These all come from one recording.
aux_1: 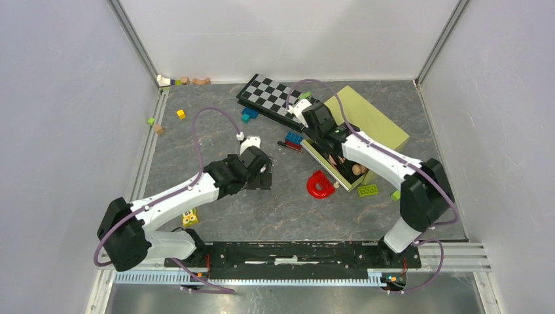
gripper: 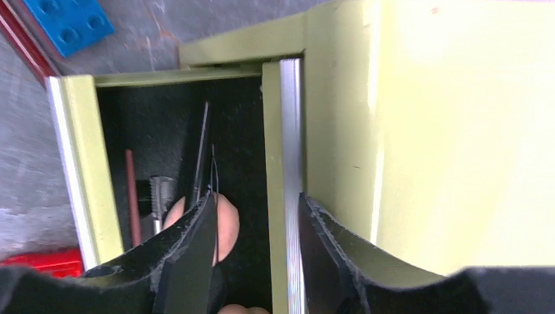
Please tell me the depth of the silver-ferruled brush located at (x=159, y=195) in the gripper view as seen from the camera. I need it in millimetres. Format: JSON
{"result_mm": 245}

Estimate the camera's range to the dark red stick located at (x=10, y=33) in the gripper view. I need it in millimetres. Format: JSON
{"result_mm": 194}

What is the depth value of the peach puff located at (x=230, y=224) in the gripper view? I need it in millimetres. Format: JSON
{"result_mm": 266}

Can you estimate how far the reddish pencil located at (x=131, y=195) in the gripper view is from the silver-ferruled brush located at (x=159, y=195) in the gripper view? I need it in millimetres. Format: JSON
{"result_mm": 20}

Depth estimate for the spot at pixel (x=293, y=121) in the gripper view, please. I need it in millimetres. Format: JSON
{"result_mm": 160}

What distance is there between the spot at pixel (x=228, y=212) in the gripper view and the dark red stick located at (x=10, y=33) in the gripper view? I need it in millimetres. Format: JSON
{"result_mm": 172}

